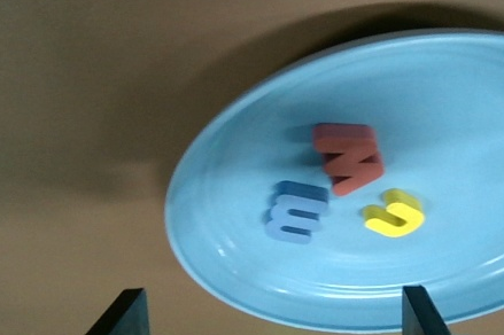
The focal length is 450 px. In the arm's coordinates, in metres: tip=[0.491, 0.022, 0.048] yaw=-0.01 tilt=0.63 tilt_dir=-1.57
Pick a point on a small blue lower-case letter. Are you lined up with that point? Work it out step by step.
Small blue lower-case letter: pixel (296, 210)
Where the gripper would land if lowered straight down: (279, 201)
Offset right in the image ≈ 0.007 m
Offset up in the image ≈ -0.011 m
Image right, in the arm's axes = (cos(yaw), sin(yaw)) = (cos(-0.01), sin(-0.01)) = (1.000, -0.010)
Image up, in the arm's axes = (-sin(yaw), cos(yaw)) = (0.010, 1.000)
Move = offset right * image right + offset up * image up = 0.007 * (1.000, -0.010) + (-0.011) * (0.010, 1.000) = (0.007, -0.011) m
New position = tip + move = (0.491, 0.022) + (0.007, -0.011) = (0.498, 0.011) m
Distance to move = sqrt(0.007^2 + (-0.011)^2) = 0.013 m
Lined up (within 0.02 m)? 0.013 < 0.02, so yes
